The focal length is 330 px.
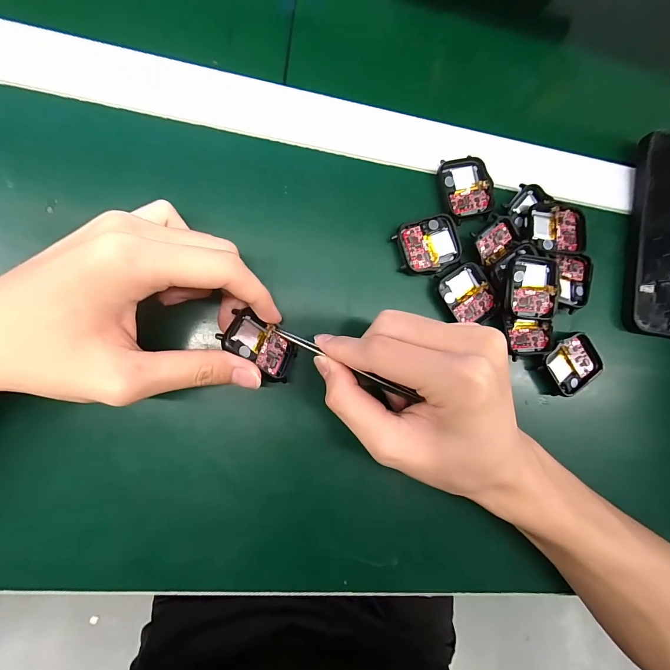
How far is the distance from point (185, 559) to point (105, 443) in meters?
0.087

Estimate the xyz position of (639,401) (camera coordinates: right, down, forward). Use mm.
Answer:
(327, 72, 353)

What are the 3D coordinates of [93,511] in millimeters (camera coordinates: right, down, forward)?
(-146, 107, 199)

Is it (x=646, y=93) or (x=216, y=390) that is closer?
(x=216, y=390)

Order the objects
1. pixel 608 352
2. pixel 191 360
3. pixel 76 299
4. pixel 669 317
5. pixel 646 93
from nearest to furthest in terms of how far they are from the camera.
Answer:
1. pixel 76 299
2. pixel 191 360
3. pixel 669 317
4. pixel 608 352
5. pixel 646 93

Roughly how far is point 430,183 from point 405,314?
0.126 metres

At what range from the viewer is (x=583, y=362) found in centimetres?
25.0

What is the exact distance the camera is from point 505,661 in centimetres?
103.6

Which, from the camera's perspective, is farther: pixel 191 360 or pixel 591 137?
pixel 591 137

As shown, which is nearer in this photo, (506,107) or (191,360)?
(191,360)

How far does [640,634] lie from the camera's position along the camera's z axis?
0.660 feet

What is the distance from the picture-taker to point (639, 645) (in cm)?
20.7

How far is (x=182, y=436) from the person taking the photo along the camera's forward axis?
20.7 cm

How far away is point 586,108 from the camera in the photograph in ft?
3.691

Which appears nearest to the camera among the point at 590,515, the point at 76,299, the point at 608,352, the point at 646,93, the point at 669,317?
the point at 76,299

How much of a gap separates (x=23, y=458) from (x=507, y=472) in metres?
0.270

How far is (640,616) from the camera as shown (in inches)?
7.60

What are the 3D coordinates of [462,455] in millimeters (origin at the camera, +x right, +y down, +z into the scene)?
(64, 60, 164)

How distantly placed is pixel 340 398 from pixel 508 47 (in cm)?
131.3

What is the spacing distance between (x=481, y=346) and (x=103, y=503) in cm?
23.5

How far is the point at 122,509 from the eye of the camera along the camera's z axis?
200 millimetres

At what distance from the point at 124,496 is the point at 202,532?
52mm

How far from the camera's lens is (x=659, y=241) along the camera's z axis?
13.44 inches
